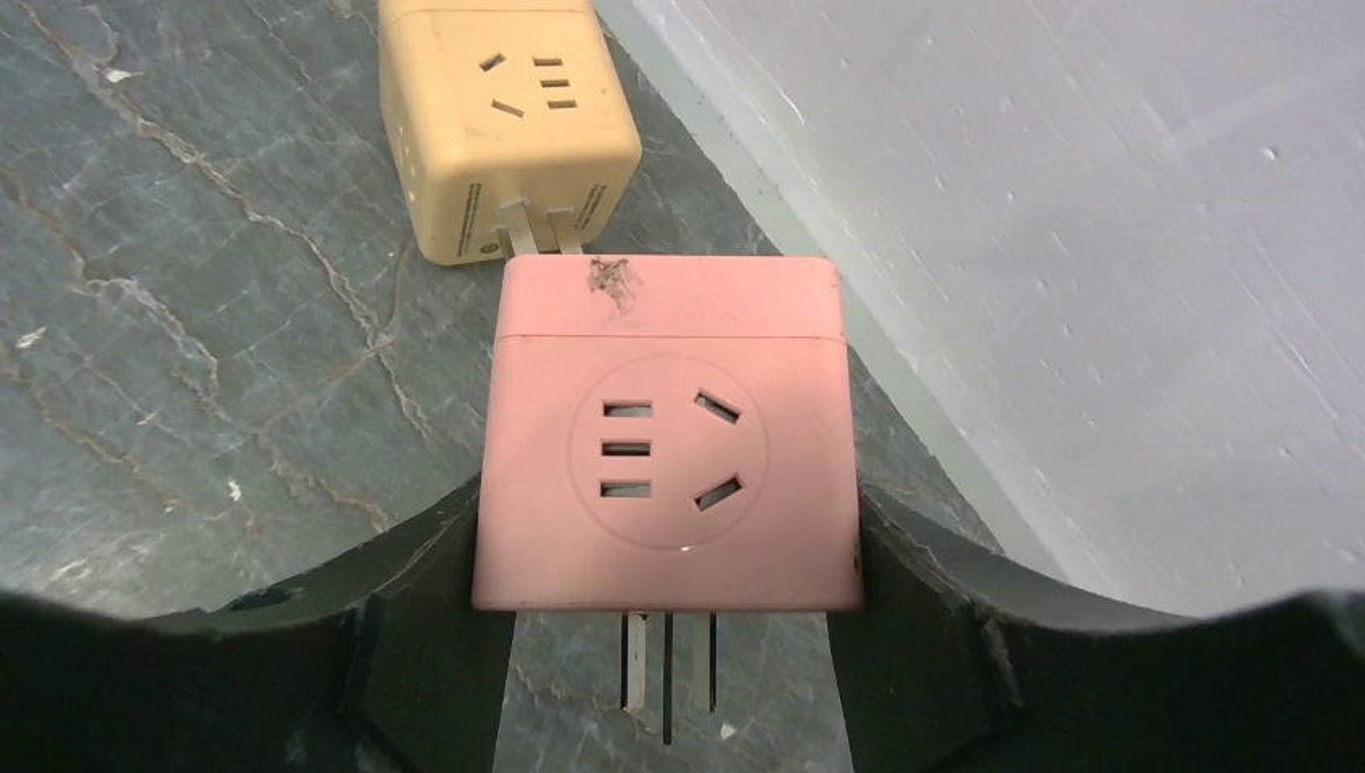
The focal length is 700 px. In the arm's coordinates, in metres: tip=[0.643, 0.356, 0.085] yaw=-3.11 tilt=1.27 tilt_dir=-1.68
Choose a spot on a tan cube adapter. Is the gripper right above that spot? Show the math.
Tan cube adapter: pixel (509, 124)
Spot straight below the gripper: (671, 466)
Error right in the image ≈ -0.040 m
Error up in the image ≈ 0.081 m
Image right, in the arm's axes = (cos(yaw), sin(yaw)) = (cos(-3.11), sin(-3.11)) = (-1.000, -0.032)
Image up, in the arm's axes = (-sin(yaw), cos(yaw)) = (0.032, -1.000)
Move = error right × image right + error up × image up = -0.040 × (-1.000, -0.032) + 0.081 × (0.032, -1.000) = (0.043, -0.080) m
Goal = tip + move = (0.643, 0.356) + (0.043, -0.080) = (0.686, 0.276) m
Length of the move = √(0.043² + (-0.080)²) = 0.091 m
Lined up (within 0.02 m)? 0.091 ≥ 0.02, so no
